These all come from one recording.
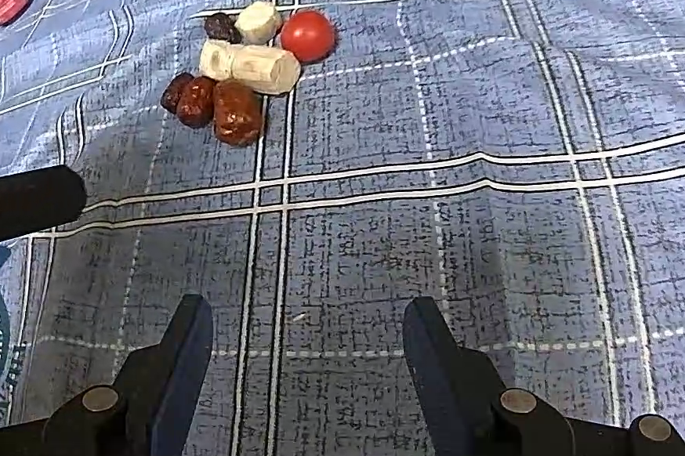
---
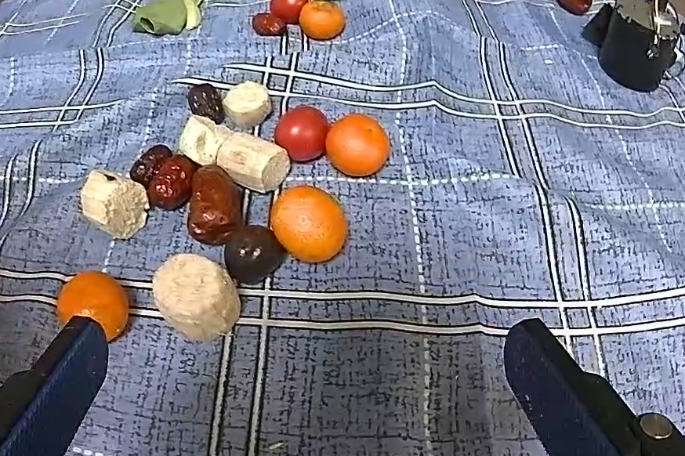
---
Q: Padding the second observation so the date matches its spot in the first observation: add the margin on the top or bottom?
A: bottom
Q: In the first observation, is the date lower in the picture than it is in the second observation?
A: no
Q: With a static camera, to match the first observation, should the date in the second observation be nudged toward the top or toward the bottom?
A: toward the top
